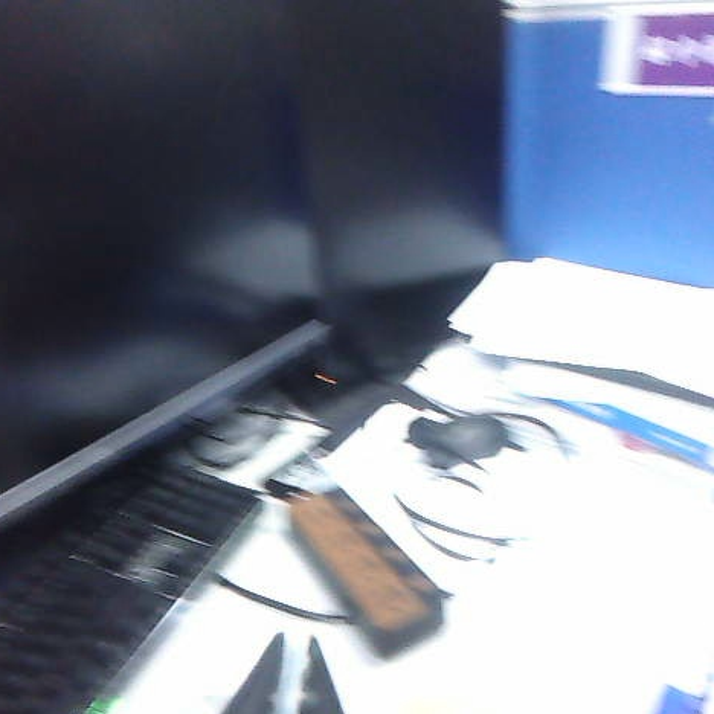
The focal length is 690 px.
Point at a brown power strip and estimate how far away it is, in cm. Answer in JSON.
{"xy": [391, 595], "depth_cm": 57.0}
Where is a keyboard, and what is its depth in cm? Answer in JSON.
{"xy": [83, 603], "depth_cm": 57.0}
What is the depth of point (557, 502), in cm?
71.1
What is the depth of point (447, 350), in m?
1.017
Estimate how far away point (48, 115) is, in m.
0.472
